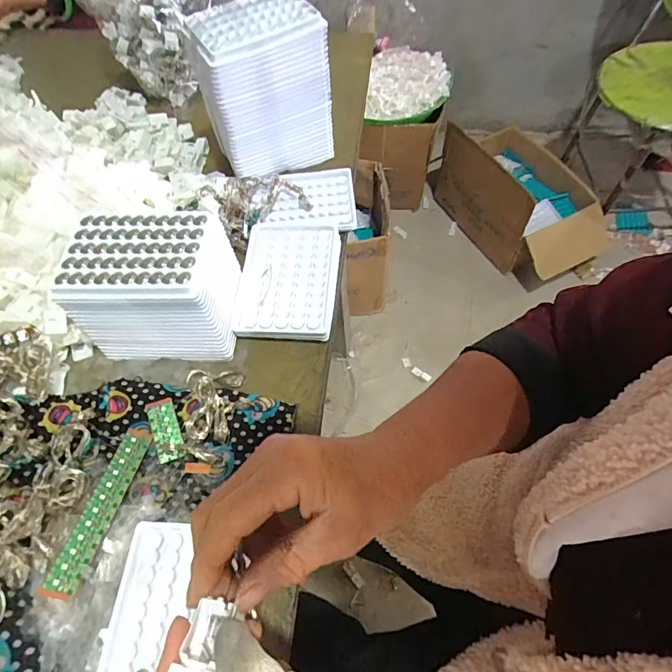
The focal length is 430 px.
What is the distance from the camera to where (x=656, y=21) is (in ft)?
3.73

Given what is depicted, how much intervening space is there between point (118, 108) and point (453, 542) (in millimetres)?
720

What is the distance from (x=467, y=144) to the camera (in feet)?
4.00

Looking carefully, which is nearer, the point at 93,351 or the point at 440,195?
the point at 93,351

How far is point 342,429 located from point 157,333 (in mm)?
756

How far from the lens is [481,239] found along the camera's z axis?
131.3 centimetres

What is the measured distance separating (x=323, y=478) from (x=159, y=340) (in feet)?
0.84

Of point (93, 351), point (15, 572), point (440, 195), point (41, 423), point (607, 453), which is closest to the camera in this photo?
point (607, 453)

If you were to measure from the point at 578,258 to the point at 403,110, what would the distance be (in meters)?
0.66

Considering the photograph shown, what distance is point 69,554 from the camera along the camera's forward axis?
311 millimetres

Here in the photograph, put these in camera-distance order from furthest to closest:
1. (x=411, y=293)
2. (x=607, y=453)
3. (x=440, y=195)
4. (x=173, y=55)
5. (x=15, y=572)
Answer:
1. (x=440, y=195)
2. (x=411, y=293)
3. (x=173, y=55)
4. (x=15, y=572)
5. (x=607, y=453)

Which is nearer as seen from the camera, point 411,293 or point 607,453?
point 607,453

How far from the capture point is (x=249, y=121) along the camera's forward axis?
19.11 inches

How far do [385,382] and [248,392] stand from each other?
78.3cm

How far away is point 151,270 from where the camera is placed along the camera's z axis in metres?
0.35

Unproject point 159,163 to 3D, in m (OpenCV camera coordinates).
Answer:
(-0.223, -0.218, 0.543)

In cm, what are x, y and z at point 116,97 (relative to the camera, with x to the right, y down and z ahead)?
(-32.6, -35.3, 63.6)

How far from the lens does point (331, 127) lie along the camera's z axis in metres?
0.53

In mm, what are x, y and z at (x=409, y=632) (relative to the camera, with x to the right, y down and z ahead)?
(86, 344, 498)

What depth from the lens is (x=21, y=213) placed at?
0.42 metres

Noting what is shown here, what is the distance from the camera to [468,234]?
54.58 inches

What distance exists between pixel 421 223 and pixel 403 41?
55.1 centimetres

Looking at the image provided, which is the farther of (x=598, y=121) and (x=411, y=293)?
(x=598, y=121)
